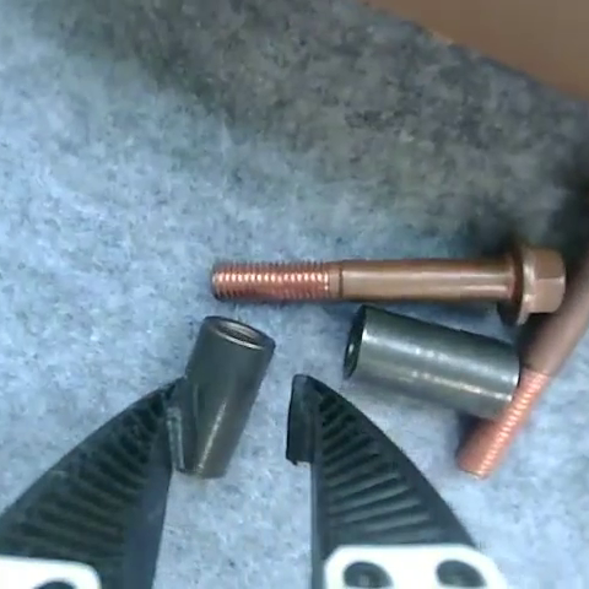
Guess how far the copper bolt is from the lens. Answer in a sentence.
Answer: The depth is 12.3 cm.
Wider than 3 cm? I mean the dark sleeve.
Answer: No.
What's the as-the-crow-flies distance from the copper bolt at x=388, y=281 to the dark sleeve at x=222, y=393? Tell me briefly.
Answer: roughly 4.4 cm
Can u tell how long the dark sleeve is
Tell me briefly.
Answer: 3.4 cm or so.
